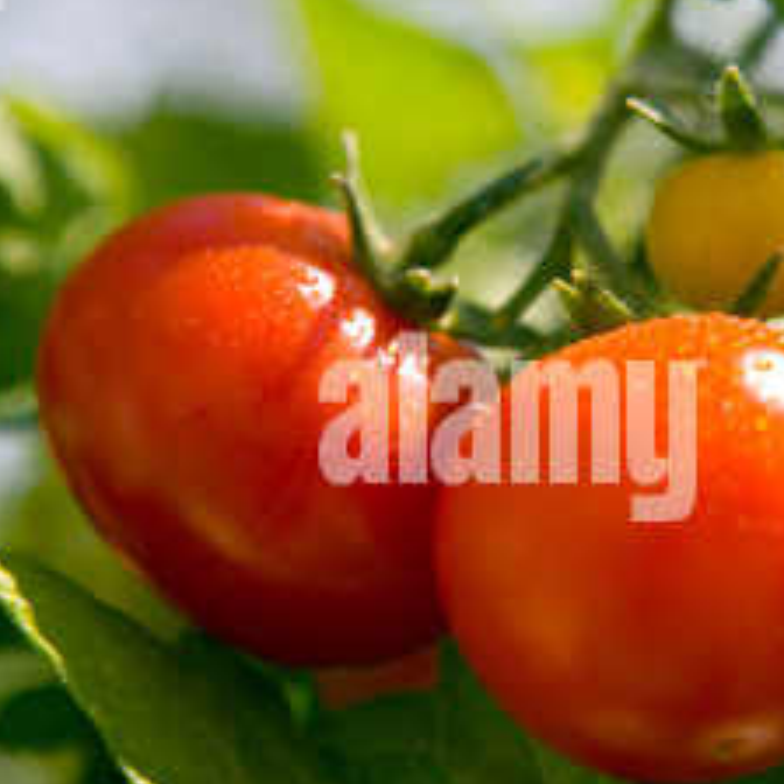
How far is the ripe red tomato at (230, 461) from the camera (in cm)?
29.8
